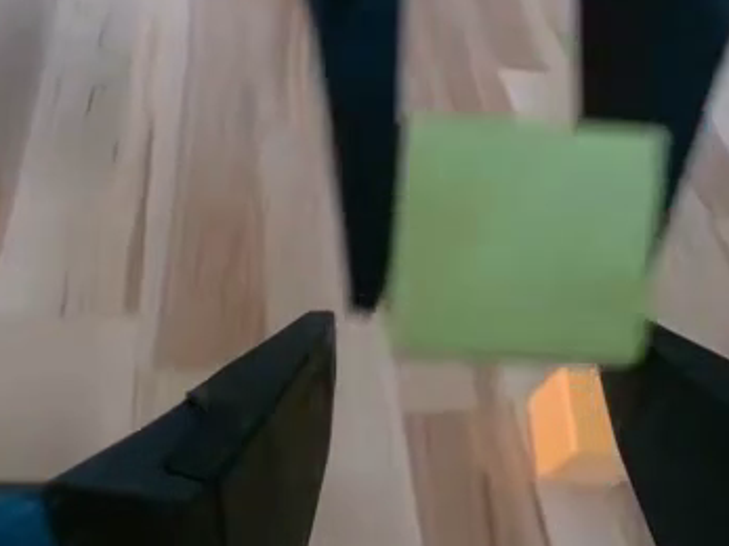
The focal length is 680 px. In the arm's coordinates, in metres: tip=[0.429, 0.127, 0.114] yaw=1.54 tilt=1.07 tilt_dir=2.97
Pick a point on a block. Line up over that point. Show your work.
Block: at (526, 242)
Going straight down, the gripper lands at: (477, 345)
Offset right in the image ≈ -0.004 m
Offset up in the image ≈ -0.004 m
Image right, in the arm's axes = (cos(yaw), sin(yaw)) = (cos(1.54), sin(1.54)) = (0.031, 1.000)
Image up, in the arm's axes = (-sin(yaw), cos(yaw)) = (-1.000, 0.031)
Move = offset right × image right + offset up × image up = -0.004 × (0.031, 1.000) + (-0.004) × (-1.000, 0.031) = (0.004, -0.004) m
New position = tip + move = (0.429, 0.127) + (0.004, -0.004) = (0.433, 0.123) m
Length of the move = √(0.004² + (-0.004)²) = 0.006 m
Already lined up (within 0.02 m)? 0.006 < 0.02, so yes
